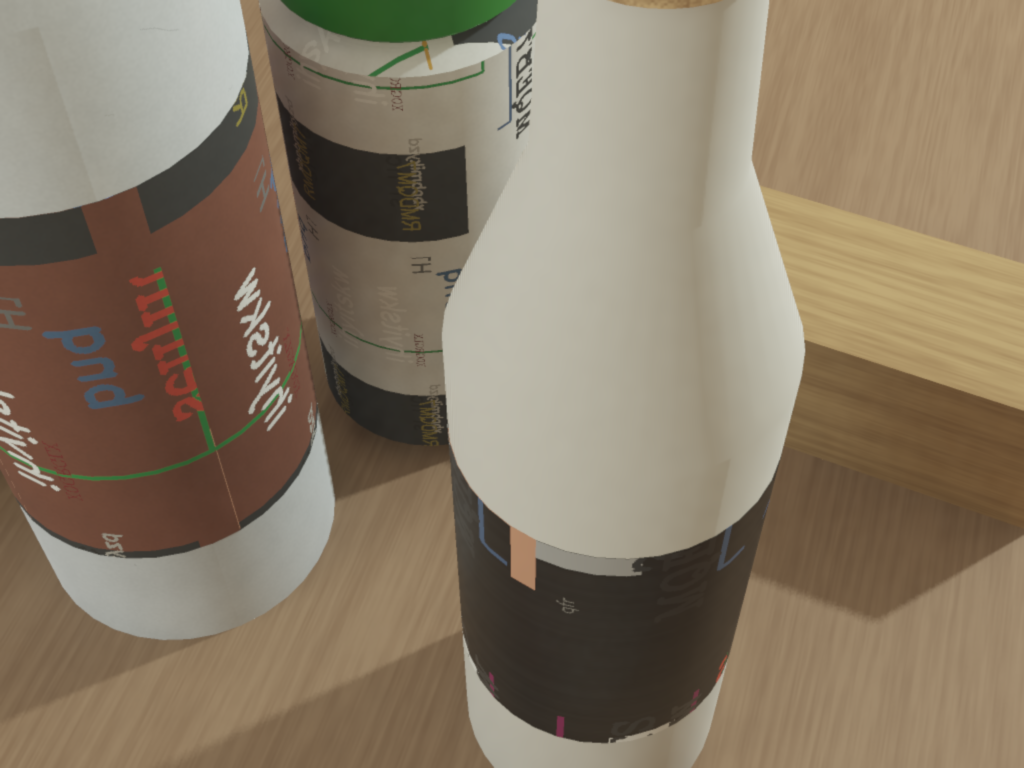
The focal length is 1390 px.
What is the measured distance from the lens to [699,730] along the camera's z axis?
31.0cm

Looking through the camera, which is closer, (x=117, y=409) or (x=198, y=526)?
(x=117, y=409)

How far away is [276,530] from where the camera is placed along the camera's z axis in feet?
1.093

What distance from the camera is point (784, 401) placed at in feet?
0.718

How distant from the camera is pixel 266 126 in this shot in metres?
0.465

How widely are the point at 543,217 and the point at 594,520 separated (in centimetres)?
5.3

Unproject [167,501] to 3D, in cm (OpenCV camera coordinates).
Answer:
(-7.5, 2.6, 30.1)

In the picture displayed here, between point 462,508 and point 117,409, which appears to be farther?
point 117,409

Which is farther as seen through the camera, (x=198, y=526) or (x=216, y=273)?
(x=198, y=526)

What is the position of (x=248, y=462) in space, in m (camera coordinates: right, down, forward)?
(-0.058, 0.017, 0.307)

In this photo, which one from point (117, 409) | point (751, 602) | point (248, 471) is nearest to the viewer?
point (117, 409)

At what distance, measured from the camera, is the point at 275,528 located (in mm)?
332

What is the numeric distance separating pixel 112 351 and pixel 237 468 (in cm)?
5.4

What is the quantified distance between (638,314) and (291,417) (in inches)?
5.48

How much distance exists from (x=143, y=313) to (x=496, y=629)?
0.295ft

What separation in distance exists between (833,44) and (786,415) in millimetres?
303

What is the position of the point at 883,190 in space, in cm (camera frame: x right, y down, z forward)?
(11.9, -6.2, 44.5)

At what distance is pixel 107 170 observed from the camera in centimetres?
22.9

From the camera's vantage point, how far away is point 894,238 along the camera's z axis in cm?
37.0

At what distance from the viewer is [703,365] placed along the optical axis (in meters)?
0.203

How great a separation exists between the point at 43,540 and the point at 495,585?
0.132 meters

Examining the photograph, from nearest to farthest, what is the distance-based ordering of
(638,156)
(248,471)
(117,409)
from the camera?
(638,156) → (117,409) → (248,471)

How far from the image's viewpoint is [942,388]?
1.118 feet
